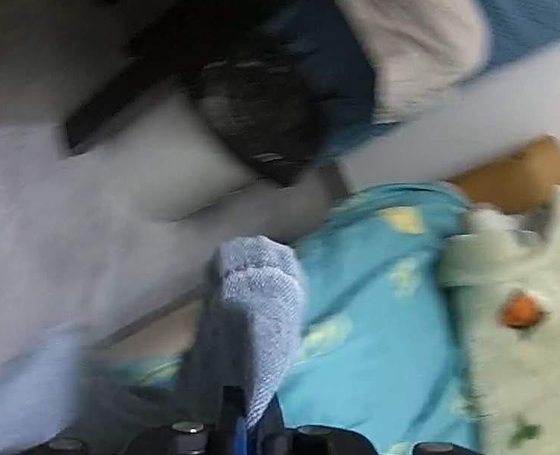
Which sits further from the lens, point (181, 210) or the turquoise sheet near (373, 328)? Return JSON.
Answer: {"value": "point (181, 210)"}
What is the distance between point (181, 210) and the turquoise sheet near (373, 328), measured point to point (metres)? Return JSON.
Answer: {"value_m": 0.442}
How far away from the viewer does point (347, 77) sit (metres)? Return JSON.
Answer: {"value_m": 0.795}
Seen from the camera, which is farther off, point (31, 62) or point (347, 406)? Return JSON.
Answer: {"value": "point (31, 62)"}
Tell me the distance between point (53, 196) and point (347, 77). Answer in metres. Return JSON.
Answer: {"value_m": 0.446}
